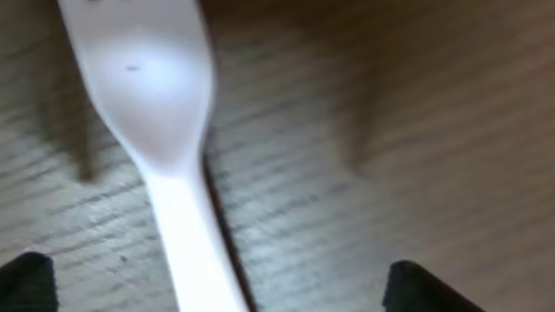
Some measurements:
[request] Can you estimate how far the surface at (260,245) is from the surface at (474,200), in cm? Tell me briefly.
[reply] Measured in 3D, the distance from the surface at (474,200) to the surface at (260,245) is 5.2 cm.
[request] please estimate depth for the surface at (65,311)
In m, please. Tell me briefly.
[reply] The camera sees the surface at (65,311) at a depth of 0.127 m.
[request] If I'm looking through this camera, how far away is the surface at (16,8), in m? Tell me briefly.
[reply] The surface at (16,8) has a depth from the camera of 0.090 m.
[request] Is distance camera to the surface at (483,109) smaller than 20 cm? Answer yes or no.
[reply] yes
